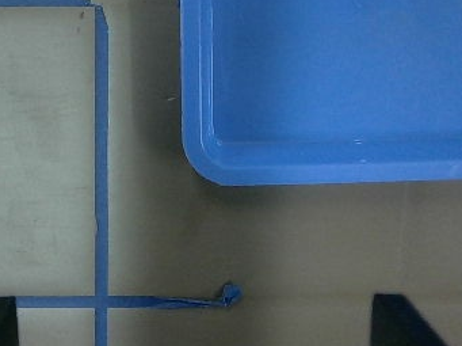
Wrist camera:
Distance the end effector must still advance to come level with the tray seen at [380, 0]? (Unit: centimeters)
The tray seen at [380, 0] is 31.9 centimeters ahead.
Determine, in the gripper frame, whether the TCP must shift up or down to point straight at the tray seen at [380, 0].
Move the gripper up.
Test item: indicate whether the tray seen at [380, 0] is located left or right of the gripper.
Going by the photo, right.
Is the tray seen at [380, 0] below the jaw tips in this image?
No.
